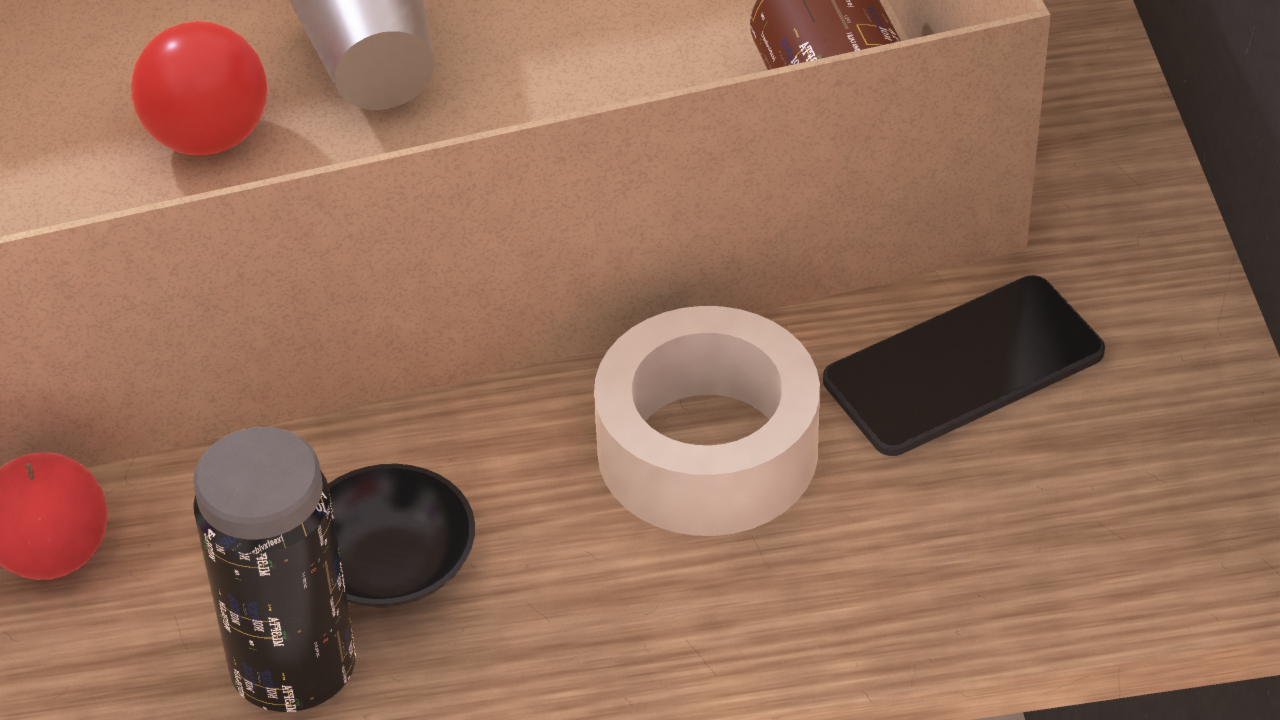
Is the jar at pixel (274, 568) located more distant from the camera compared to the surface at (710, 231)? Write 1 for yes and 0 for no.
0
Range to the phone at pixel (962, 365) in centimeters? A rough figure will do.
around 154 cm
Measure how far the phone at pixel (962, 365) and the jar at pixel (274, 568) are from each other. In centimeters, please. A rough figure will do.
around 41 cm
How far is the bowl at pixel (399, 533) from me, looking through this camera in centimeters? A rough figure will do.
around 148 cm
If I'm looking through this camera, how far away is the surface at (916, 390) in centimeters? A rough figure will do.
around 153 cm
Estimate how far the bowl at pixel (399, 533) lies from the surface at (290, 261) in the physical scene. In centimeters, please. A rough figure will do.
around 15 cm
